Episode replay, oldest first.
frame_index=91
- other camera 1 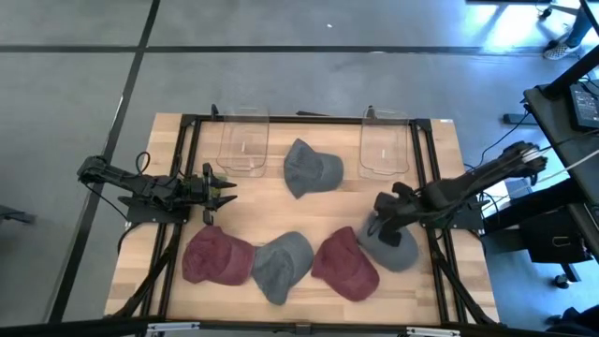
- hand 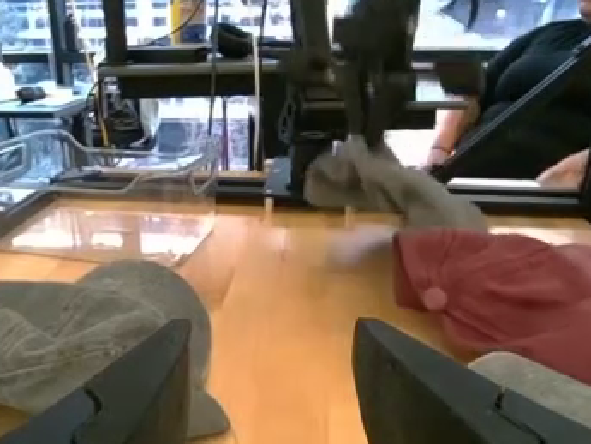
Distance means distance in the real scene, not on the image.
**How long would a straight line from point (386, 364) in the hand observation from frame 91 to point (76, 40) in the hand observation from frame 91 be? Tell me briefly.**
3674 mm

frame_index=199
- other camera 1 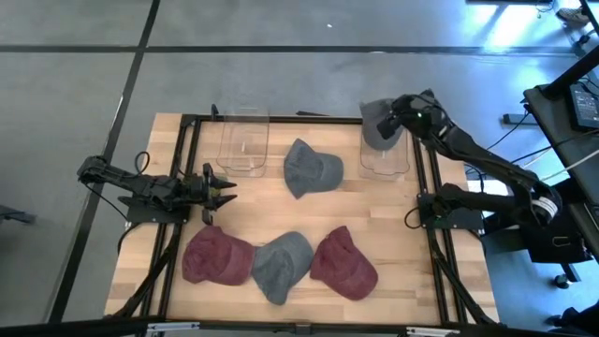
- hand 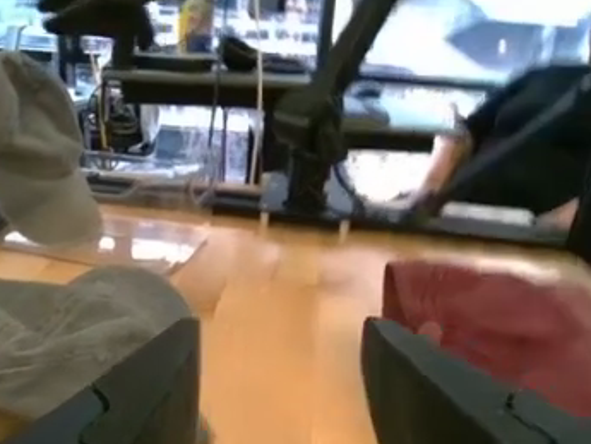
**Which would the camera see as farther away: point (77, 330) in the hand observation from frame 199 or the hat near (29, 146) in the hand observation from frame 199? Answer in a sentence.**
It would be the hat near (29, 146) in the hand observation from frame 199.

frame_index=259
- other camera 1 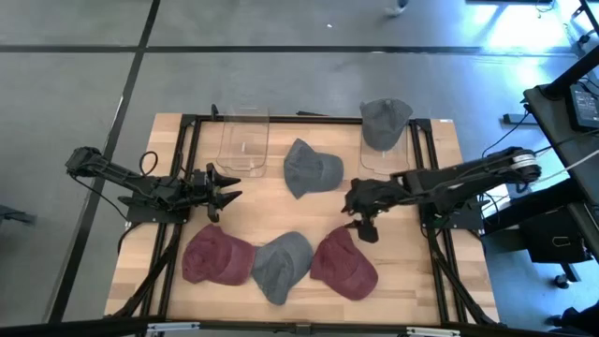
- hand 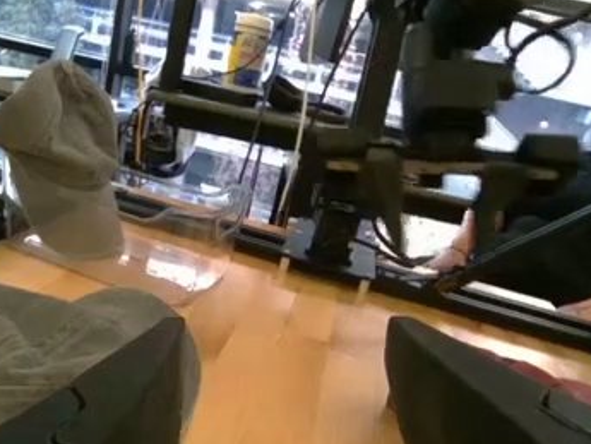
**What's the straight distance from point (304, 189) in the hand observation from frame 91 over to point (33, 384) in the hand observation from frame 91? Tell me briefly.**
Around 483 mm, point to point.

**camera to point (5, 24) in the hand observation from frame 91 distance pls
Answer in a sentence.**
I'd estimate 3250 mm.

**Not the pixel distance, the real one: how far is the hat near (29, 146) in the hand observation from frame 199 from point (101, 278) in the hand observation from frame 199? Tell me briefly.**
Straight line: 191 mm.

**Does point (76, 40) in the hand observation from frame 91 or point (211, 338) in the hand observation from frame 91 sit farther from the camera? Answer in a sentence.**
The more distant is point (76, 40) in the hand observation from frame 91.

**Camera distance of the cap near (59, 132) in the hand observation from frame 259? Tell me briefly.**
Approximately 558 mm.

